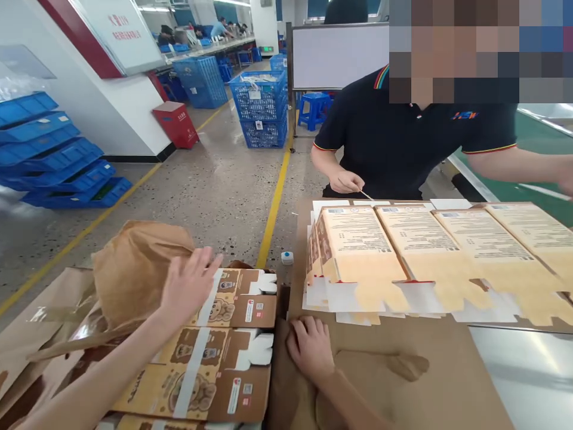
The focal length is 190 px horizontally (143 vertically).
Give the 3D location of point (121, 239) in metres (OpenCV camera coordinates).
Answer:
(-0.326, 0.064, 0.363)

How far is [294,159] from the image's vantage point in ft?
6.743

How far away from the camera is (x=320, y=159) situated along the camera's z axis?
0.677 meters

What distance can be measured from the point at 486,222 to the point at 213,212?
1568mm

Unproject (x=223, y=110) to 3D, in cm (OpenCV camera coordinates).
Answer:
(-100.7, -217.9, 295.0)

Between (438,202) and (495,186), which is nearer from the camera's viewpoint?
(438,202)

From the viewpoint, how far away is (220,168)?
1939 mm

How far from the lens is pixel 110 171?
1.792m

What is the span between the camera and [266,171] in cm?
189.6

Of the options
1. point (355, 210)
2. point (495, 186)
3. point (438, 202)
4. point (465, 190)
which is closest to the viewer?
point (355, 210)

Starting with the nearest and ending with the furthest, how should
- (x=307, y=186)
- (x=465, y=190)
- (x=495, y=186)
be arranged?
(x=495, y=186), (x=465, y=190), (x=307, y=186)

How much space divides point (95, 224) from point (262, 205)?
1488 millimetres

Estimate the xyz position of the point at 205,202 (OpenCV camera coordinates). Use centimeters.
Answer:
(-71.4, -14.6, 162.5)

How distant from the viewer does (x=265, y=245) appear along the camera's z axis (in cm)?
132.1

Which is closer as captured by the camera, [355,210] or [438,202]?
[355,210]

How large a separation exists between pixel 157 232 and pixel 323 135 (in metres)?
0.660

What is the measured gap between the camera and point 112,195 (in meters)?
1.753

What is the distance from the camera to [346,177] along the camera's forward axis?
1.745 ft

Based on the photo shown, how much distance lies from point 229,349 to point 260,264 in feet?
2.983

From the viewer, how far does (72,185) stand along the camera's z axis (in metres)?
1.464

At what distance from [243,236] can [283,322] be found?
103.8cm

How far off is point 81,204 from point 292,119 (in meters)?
2.221

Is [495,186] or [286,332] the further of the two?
[495,186]
